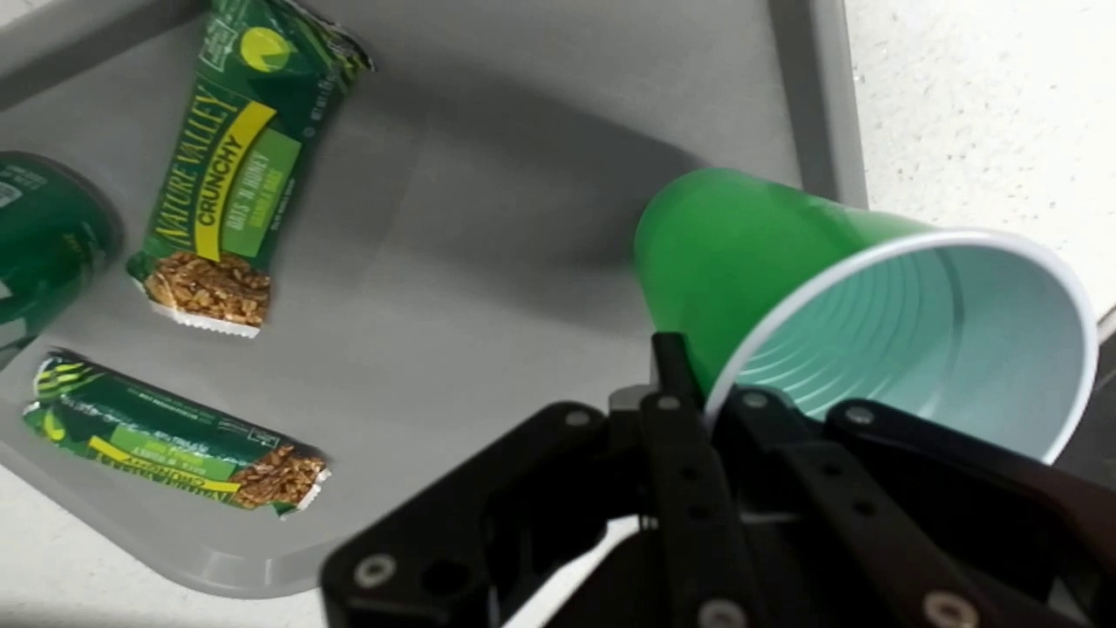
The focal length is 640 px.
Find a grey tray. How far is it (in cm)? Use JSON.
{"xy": [459, 317], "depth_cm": 29.3}
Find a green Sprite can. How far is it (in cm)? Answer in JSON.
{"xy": [59, 228], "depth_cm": 22.4}
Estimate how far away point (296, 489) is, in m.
0.327
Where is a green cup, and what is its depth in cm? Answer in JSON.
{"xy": [893, 337], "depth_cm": 19.2}
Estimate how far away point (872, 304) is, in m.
0.196
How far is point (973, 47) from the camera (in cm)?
24.0
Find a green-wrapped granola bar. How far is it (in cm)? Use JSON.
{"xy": [118, 421], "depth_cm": 28.6}
